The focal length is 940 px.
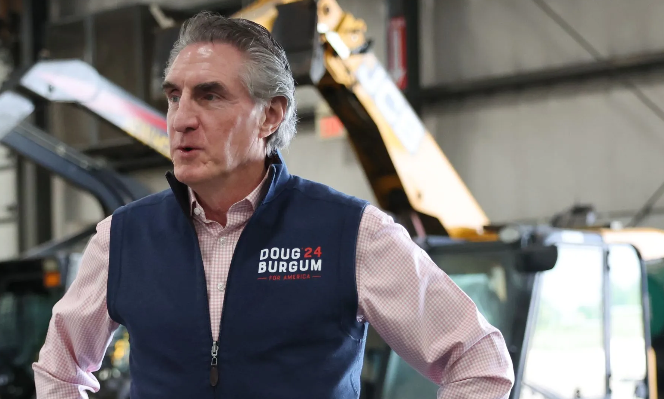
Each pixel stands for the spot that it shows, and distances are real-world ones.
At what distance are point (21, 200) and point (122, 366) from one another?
285 inches

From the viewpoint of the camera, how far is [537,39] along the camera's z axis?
9.60 metres

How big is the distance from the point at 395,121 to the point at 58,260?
100 inches

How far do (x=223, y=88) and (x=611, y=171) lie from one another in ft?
25.8

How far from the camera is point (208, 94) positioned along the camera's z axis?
1.77 metres

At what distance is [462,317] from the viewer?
173 cm

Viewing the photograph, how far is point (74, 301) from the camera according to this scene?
1.88 meters

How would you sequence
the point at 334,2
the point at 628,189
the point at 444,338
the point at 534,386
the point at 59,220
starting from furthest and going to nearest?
the point at 59,220
the point at 628,189
the point at 334,2
the point at 534,386
the point at 444,338

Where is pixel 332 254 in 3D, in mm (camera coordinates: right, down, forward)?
(1, 102, 1754)

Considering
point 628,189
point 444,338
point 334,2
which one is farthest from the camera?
point 628,189

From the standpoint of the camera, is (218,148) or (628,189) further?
(628,189)

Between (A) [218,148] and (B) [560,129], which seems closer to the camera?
(A) [218,148]

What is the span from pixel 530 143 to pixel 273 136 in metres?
7.98

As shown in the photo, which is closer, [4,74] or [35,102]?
[35,102]

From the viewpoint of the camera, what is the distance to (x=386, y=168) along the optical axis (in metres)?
5.52

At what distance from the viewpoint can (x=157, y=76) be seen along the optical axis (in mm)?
5236

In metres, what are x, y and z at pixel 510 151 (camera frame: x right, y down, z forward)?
(1.84, -0.49, 9.72)

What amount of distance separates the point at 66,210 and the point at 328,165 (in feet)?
14.2

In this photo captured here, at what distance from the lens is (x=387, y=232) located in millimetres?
1764

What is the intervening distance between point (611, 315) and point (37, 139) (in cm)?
433

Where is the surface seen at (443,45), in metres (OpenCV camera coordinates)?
(1.21, -1.68, 10.30)

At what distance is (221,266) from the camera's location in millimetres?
1782

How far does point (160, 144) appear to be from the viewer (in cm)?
629
